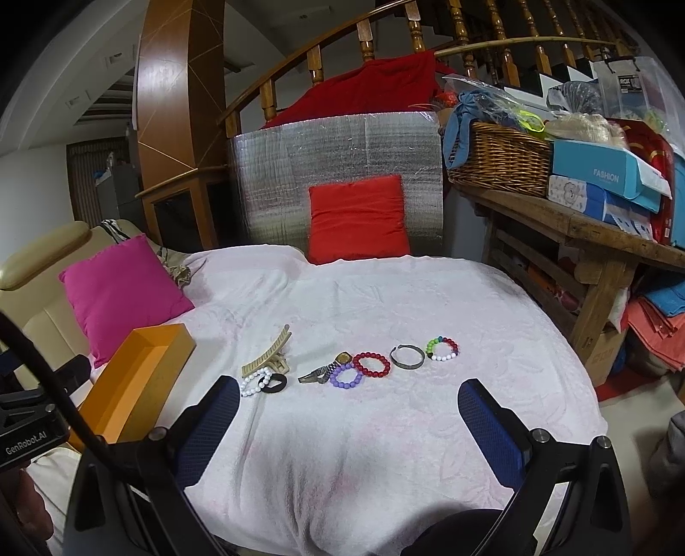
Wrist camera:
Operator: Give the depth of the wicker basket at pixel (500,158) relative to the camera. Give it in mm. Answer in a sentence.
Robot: The depth of the wicker basket at pixel (500,158) is 608 mm.
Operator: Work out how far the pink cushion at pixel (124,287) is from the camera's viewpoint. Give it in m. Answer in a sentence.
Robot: From the lens, the pink cushion at pixel (124,287) is about 0.582 m away.
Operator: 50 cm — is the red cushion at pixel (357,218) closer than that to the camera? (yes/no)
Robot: No
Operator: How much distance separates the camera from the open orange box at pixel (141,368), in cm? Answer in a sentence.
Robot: The open orange box at pixel (141,368) appears at a camera distance of 47.0 cm.
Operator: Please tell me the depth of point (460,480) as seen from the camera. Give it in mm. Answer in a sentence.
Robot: Point (460,480) sits 244 mm from the camera.
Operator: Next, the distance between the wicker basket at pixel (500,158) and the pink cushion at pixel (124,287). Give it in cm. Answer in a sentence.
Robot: The Euclidean distance from the wicker basket at pixel (500,158) to the pink cushion at pixel (124,287) measures 119.8 cm.
